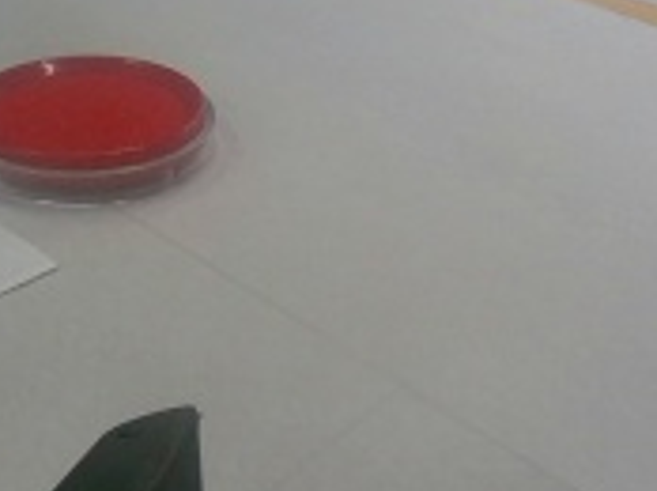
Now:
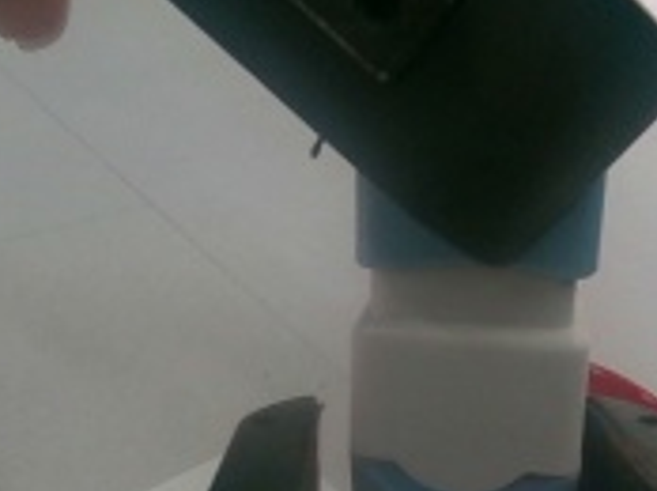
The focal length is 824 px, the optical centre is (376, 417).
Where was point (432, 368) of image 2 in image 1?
out of view
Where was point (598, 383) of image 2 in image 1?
[133, 70]
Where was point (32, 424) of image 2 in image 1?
out of view
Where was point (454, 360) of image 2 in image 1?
out of view
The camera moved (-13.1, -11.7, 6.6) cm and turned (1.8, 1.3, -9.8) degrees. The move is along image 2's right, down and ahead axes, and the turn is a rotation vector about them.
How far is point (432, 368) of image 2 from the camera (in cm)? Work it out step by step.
In image 1: out of view, so can't triangulate
Estimated depth ≈ 9.0 cm
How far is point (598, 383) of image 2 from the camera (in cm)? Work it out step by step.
In image 1: (133, 70)
Lens distortion: small
Corrected for the turn = (133, 70) rotated by (-1.8, -1.3, 9.8) degrees = (176, 61)
Disparity in x = 176 - 598 = -422 px
Pixels from centre = 176 - 376 = -200 px
Depth = (focal length * move right - pixels from centre * move ahead) / disparity = (824 * (-13.1) - (-200) * 6.6) / (-422) = (-10794.4 - (-1320)) / (-422) = -9474.4 / (-422) = 22.5 cm
